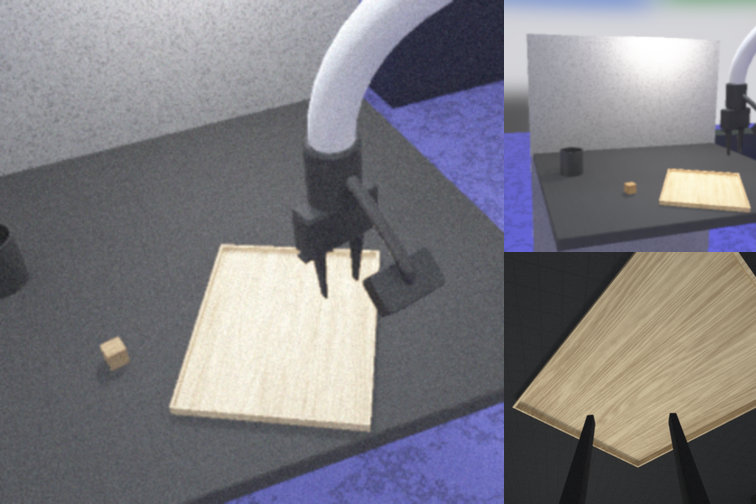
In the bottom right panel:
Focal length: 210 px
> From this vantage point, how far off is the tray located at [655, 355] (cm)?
Maybe 23.9 centimetres.
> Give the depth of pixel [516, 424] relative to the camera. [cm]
It's 33.4 centimetres away.
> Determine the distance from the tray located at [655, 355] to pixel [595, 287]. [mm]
approx 94 millimetres
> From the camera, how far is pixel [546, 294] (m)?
0.201 metres from the camera.
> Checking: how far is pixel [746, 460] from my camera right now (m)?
0.382 metres.
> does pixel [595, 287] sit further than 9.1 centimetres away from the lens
Yes
